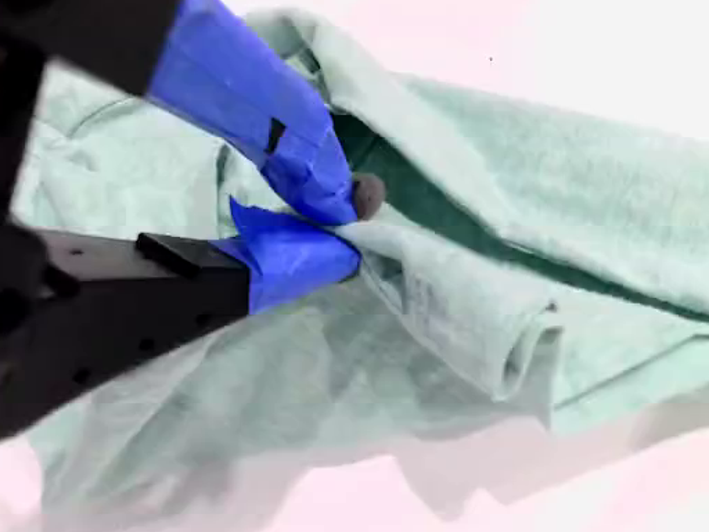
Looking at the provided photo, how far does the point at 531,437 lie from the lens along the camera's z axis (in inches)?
6.40

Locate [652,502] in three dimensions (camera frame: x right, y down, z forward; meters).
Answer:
(0.077, 0.067, 0.150)

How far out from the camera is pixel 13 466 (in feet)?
0.69

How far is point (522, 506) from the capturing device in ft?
0.52

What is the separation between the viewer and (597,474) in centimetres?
15.5

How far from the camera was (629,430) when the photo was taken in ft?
0.51

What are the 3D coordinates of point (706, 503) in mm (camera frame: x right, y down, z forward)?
(89, 66, 148)

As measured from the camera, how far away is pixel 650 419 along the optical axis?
0.15 metres

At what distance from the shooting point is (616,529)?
0.494 feet

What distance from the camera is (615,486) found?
0.504ft

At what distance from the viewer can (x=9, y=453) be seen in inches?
8.35

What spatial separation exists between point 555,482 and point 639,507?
0.069 ft

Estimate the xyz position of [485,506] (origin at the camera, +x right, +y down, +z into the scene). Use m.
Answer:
(0.036, 0.071, 0.161)
